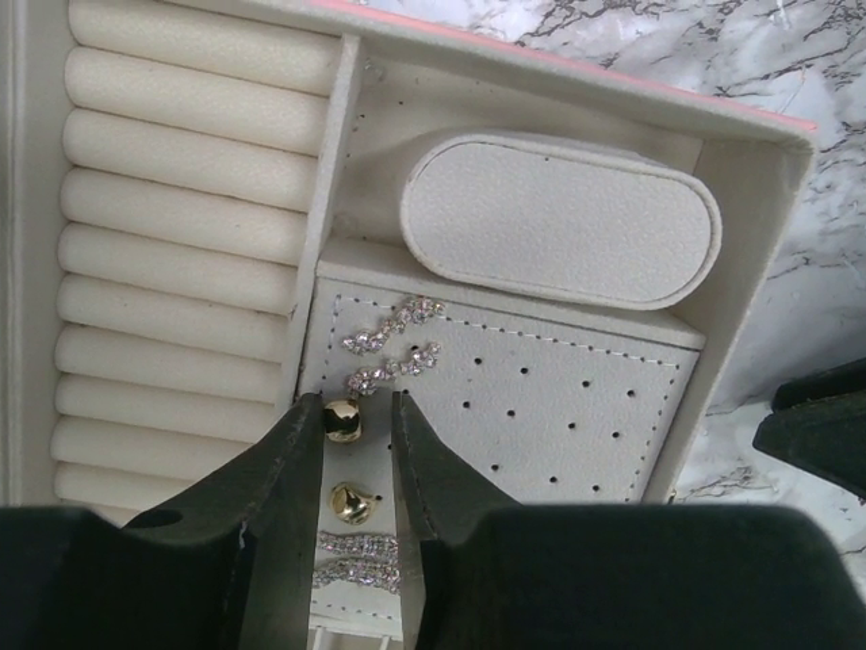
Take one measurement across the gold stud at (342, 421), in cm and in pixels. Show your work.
True size ≈ 1.1 cm
Edge pixels: (342, 400), (342, 443)
Size in the image = 443 - 400 = 43 px
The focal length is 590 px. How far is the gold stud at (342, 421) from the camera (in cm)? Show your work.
Distance from the camera = focal length · true size / size in the image = 590 · 1.1 / 43 = 15.1 cm
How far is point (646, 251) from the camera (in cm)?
12.9
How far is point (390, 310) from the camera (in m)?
0.142
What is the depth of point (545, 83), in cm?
12.9
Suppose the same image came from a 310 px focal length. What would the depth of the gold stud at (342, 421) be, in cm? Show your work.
Distance from the camera = focal length · true size / size in the image = 310 · 1.1 / 43 = 7.9 cm
